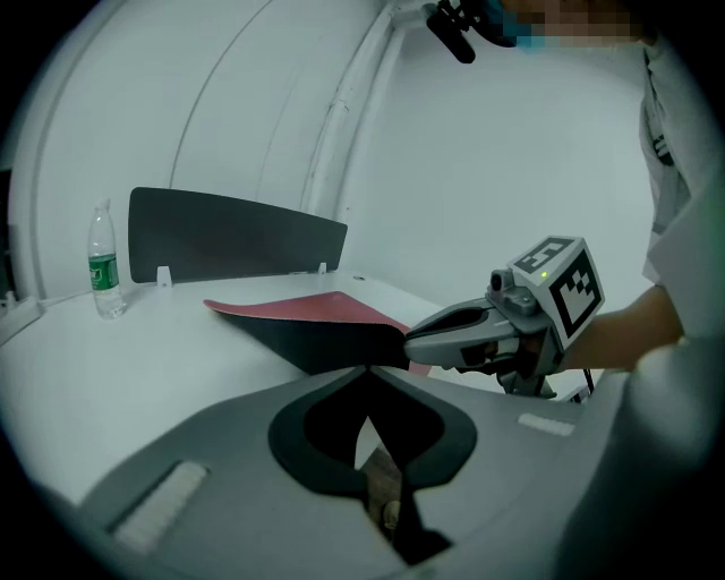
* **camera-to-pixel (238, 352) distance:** 23.5 cm
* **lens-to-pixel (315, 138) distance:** 59.3 cm
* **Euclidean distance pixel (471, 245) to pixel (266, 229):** 85.0 cm
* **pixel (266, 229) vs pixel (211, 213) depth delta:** 15.6 cm
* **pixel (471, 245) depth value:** 71.1 cm
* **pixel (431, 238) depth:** 80.7 cm
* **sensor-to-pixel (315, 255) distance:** 72.1 cm
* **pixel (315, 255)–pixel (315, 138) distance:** 52.8 cm
